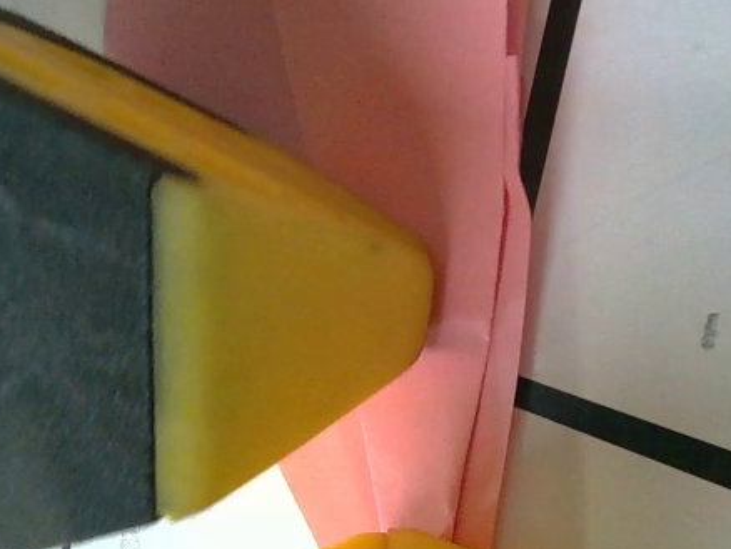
camera depth of the surface at (277, 231)	0.063 m
the pink paper at (393, 137) → the surface at (277, 231) length	0.035 m
closer to viewer the surface at (217, 50) vs the surface at (491, 496)	the surface at (491, 496)
which nearer the surface at (301, 413) or the pink paper at (393, 137)	the surface at (301, 413)
camera depth of the surface at (221, 459)	0.065 m
